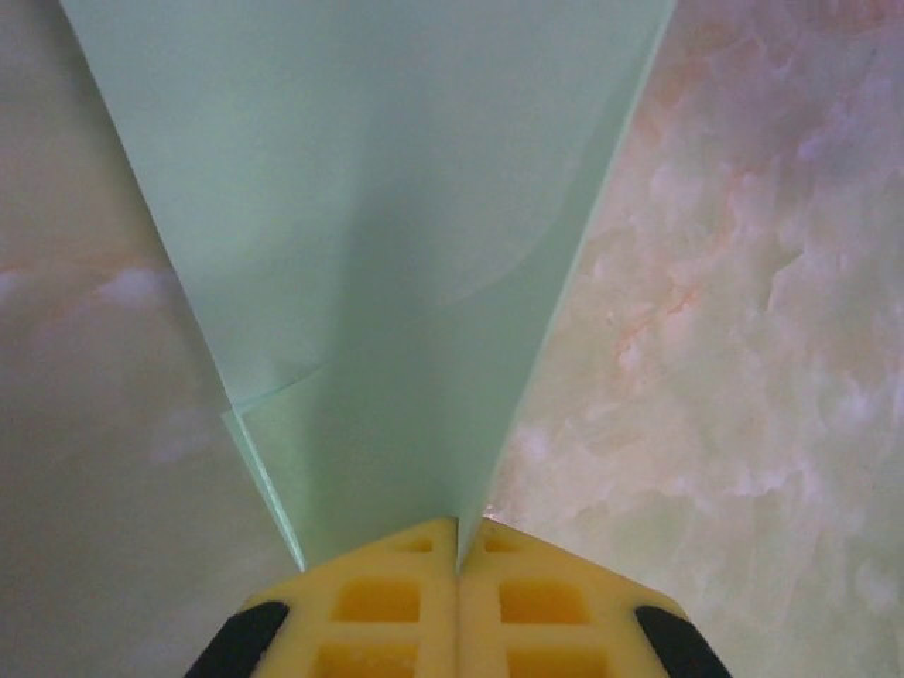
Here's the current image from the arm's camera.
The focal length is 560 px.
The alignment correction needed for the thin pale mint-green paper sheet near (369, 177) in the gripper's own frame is 2 cm left and 5 cm up.
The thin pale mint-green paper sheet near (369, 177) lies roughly 6 cm from the fingertips.
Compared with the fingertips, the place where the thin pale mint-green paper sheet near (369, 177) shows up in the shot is higher.
